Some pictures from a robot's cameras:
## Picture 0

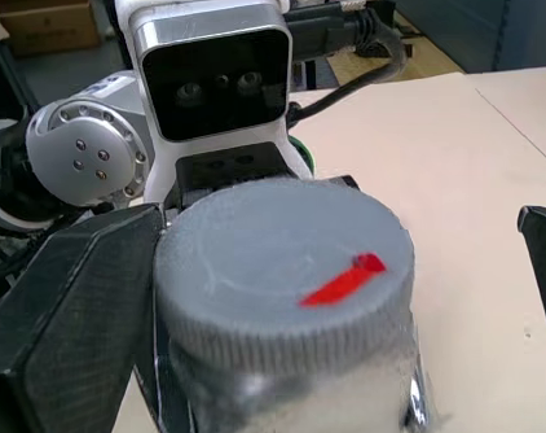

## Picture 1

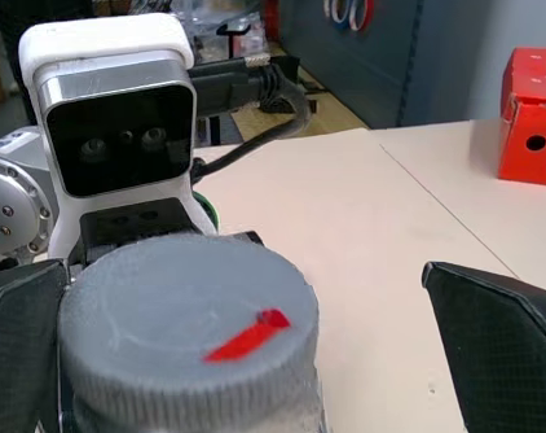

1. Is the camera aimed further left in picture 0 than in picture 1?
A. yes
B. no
A.
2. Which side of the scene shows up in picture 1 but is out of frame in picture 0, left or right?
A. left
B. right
B.
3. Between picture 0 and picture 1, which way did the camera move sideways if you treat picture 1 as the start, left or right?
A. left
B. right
A.
